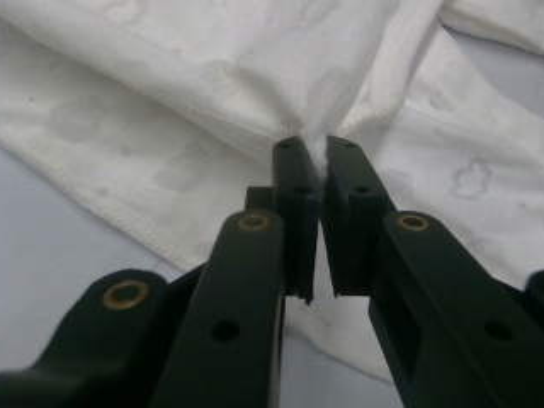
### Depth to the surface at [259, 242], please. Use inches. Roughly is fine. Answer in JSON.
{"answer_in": 3}

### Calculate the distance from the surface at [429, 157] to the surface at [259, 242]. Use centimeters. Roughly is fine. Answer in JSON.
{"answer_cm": 10}

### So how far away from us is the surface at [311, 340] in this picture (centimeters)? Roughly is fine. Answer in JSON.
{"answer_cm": 12}

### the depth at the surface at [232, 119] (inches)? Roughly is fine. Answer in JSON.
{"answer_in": 4}

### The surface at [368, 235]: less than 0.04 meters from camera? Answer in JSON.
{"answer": false}

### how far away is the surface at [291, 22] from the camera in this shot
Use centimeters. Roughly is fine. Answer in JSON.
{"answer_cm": 13}

